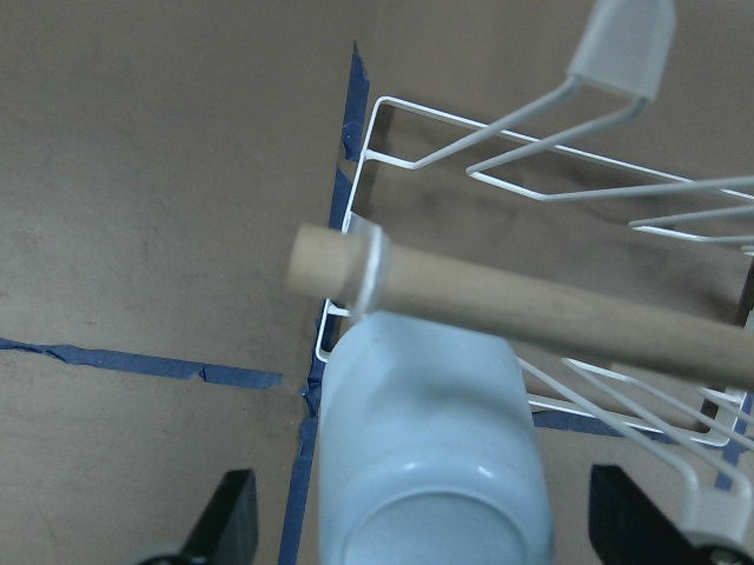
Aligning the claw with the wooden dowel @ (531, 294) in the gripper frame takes 1.8 centimetres to the right and 6.2 centimetres up.
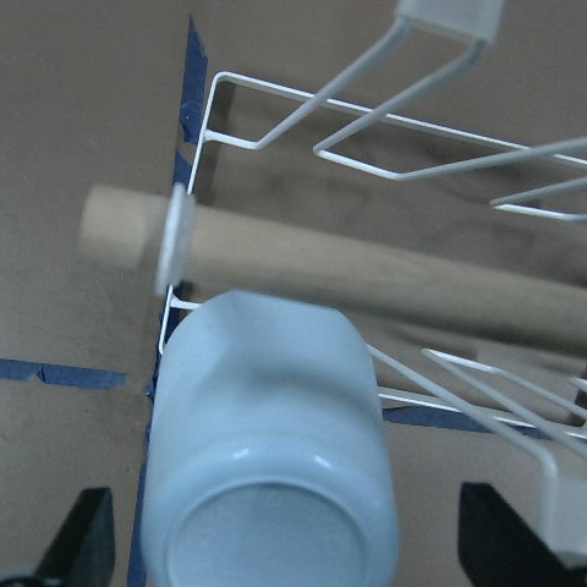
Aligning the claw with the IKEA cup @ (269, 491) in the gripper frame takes 0.6 centimetres to the left and 2.2 centimetres up.
